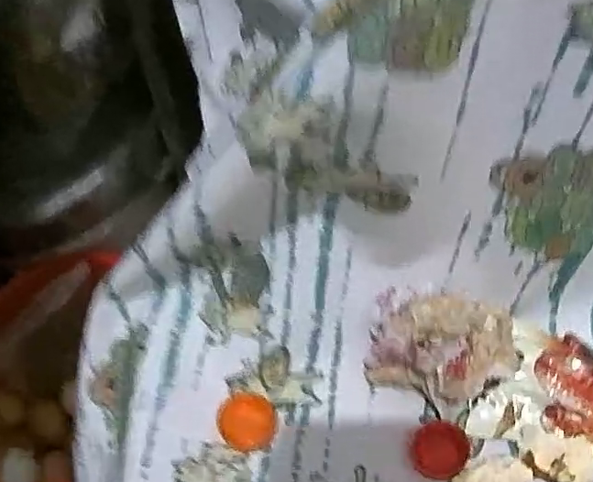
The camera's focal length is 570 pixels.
The point at (x=486, y=108) sits 210 mm from the camera.
Straight-line distance, the point at (x=364, y=173) to the point at (x=356, y=129): 29 mm.
The point at (x=534, y=377) appears at a camera distance of 262 mm.
The segment joining the point at (x=486, y=108) and the point at (x=349, y=214) has a length of 82 mm.
